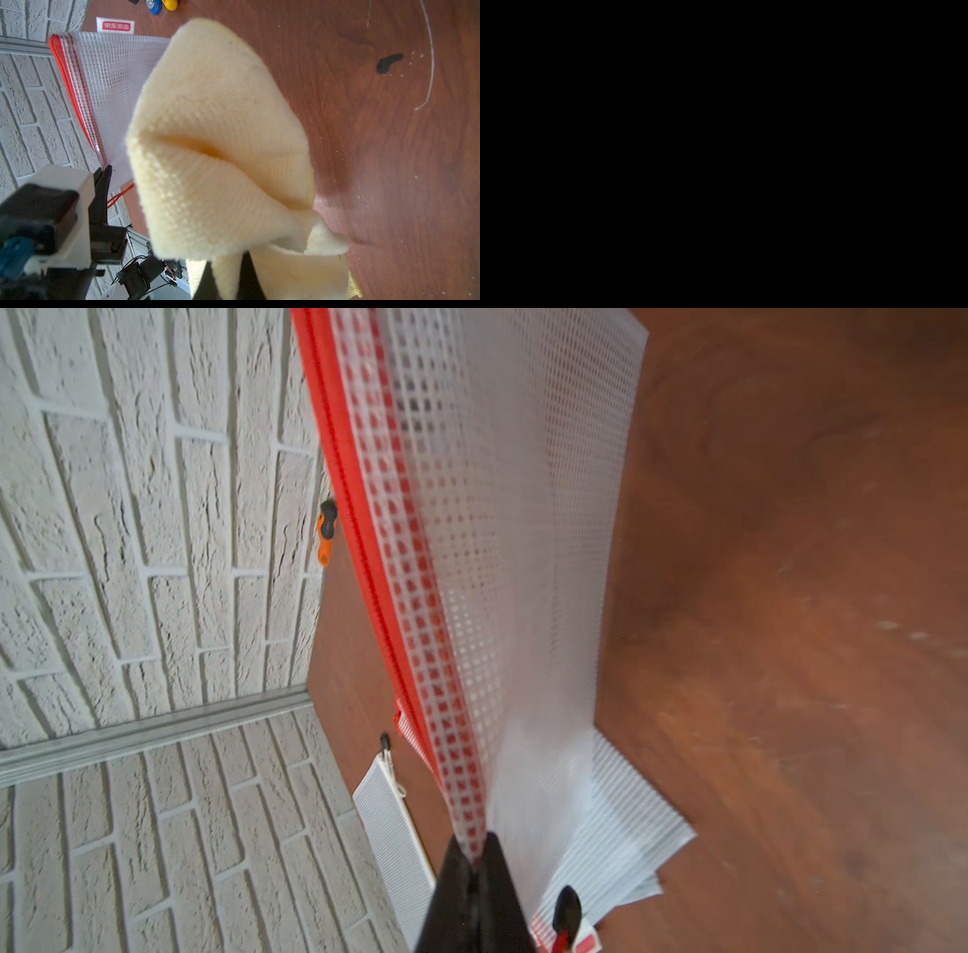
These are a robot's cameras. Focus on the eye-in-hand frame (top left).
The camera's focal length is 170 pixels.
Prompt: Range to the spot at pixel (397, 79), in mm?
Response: 146

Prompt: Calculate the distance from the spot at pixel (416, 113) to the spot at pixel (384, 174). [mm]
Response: 58

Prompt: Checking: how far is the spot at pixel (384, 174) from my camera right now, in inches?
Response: 6.6

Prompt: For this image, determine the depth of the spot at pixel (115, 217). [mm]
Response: 744

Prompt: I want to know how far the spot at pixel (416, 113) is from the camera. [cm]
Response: 14.4

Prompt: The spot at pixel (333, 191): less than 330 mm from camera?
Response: Yes

